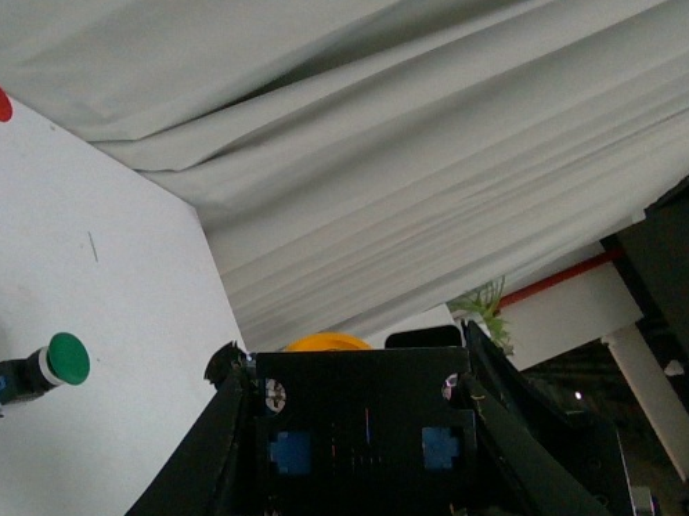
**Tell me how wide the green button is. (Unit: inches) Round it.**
1

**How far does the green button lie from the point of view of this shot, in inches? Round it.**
15

